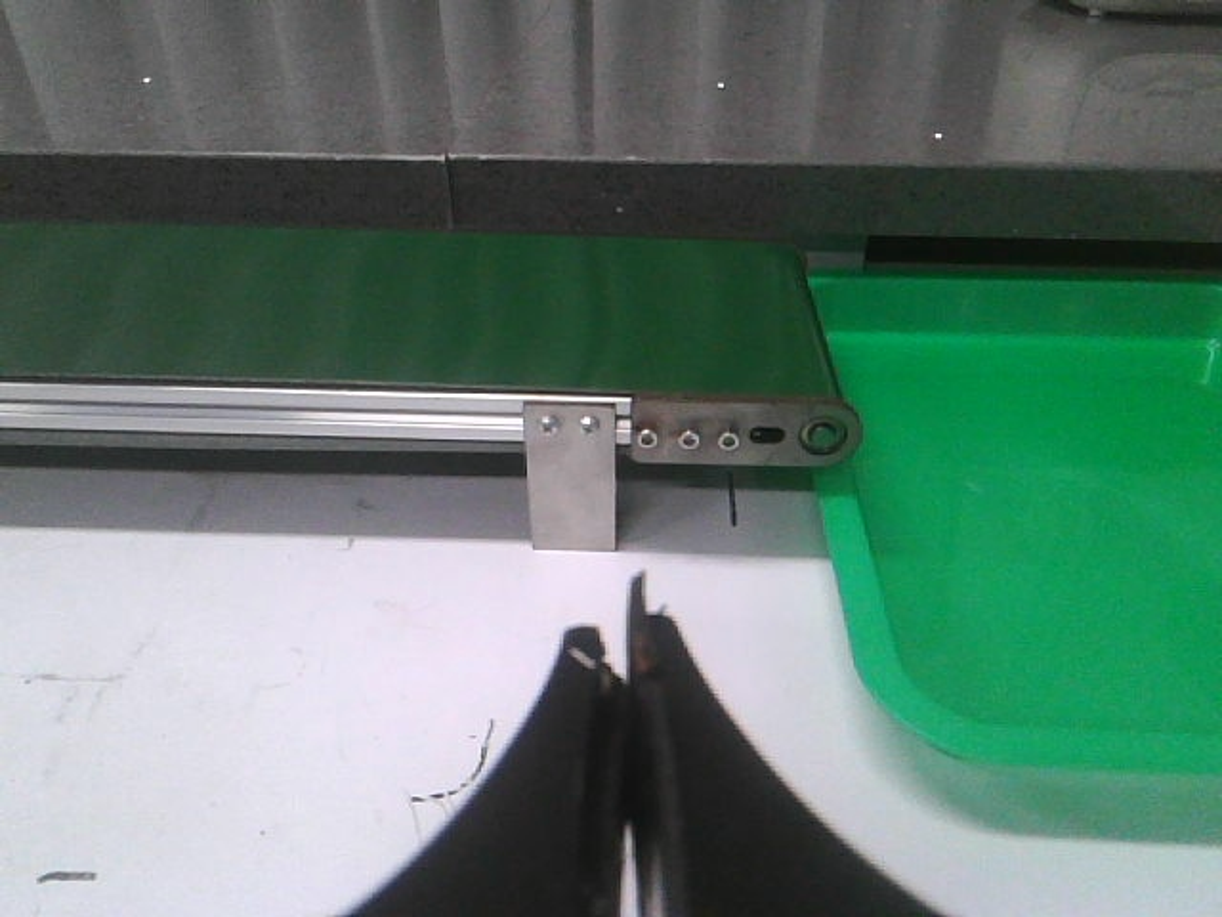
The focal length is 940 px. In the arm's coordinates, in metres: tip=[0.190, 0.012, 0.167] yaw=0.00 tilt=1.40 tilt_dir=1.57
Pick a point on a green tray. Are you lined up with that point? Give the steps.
Green tray: pixel (1024, 511)
Going straight down, the gripper lands: below the image
Offset right in the image ~ 0.164 m
Offset up in the image ~ 0.236 m
Image right, in the arm's axes = (cos(yaw), sin(yaw)) = (cos(0.00), sin(0.00)) = (1.000, 0.000)
Image up, in the arm's axes = (-sin(yaw), cos(yaw)) = (0.000, 1.000)
Move = offset right * image right + offset up * image up = 0.164 * (1.000, 0.000) + 0.236 * (0.000, 1.000) = (0.164, 0.236) m
Target = tip + move = (0.190, 0.012) + (0.164, 0.236) = (0.354, 0.248) m
Distance to move = sqrt(0.164**2 + 0.236**2) = 0.287 m
Lined up (within 0.02 m)? 0.287 >= 0.02, so no
